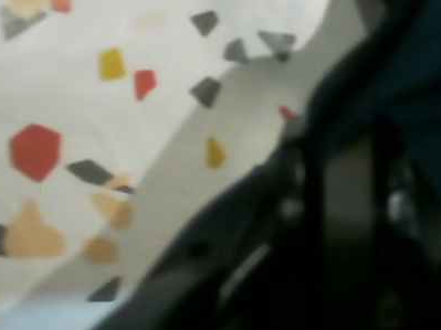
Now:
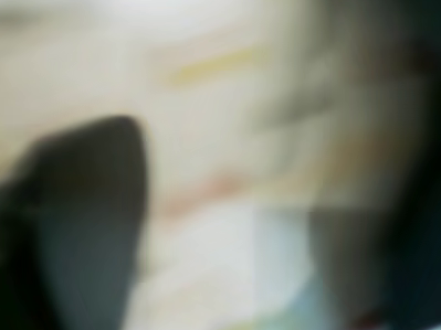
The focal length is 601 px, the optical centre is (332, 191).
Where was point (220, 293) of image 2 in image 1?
hidden
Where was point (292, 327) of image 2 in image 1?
hidden
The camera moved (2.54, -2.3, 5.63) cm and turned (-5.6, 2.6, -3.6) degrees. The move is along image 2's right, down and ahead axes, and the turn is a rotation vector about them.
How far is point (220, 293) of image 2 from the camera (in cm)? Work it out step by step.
Same point in image 1: hidden, so can't triangulate
Depth by eye ≈ 12.7 cm
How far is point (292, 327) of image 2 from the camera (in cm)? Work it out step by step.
Same point in image 1: hidden, so can't triangulate
Depth by eye ≈ 13.3 cm
